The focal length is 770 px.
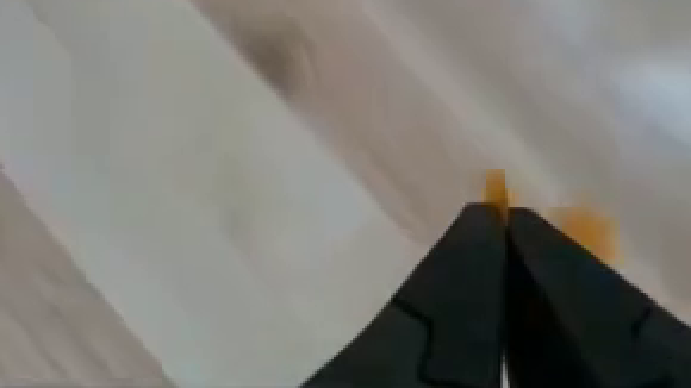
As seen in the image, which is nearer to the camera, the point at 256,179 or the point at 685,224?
the point at 685,224

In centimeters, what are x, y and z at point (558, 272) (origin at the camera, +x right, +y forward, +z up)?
(2.3, 8.2, -0.8)

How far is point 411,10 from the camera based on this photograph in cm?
24.7

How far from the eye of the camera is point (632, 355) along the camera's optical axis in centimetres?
6.5

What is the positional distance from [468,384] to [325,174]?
0.626 ft

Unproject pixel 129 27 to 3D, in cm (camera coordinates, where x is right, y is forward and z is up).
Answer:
(-7.3, 27.1, 5.8)

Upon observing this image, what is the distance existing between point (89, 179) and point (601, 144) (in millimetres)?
169

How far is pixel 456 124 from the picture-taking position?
0.241m

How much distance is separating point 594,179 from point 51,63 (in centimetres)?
18.8

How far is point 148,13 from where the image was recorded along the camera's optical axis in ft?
0.885

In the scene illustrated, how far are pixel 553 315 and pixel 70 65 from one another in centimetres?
23.9

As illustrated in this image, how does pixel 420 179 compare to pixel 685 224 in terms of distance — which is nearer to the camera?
pixel 685 224

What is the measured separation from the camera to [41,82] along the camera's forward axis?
0.915 ft

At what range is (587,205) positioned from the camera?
0.230 m

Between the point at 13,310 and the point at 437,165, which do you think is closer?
the point at 437,165

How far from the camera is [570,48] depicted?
0.233 meters

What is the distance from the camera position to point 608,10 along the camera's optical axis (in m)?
0.230

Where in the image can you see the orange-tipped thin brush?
(496, 189)
